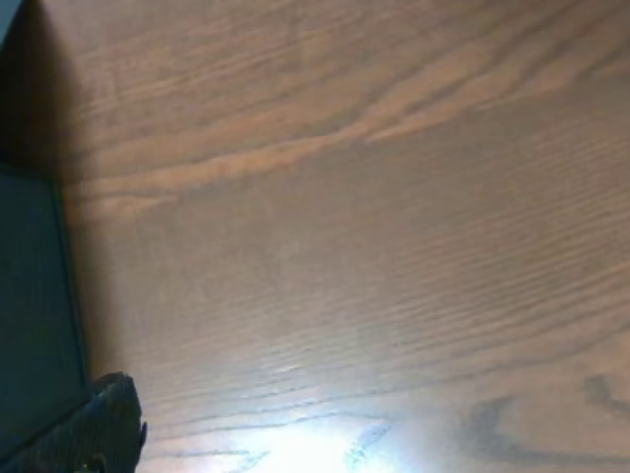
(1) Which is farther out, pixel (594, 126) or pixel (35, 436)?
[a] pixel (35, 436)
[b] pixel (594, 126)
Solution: [b]
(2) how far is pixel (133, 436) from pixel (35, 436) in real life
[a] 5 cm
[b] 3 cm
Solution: [b]
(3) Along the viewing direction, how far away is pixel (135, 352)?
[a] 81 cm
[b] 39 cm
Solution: [b]
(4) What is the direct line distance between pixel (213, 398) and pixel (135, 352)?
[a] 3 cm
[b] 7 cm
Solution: [b]
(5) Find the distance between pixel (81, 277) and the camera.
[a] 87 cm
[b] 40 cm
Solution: [b]
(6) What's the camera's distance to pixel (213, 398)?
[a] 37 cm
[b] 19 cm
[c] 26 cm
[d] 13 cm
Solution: [a]
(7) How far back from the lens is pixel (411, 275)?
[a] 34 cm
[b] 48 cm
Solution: [a]
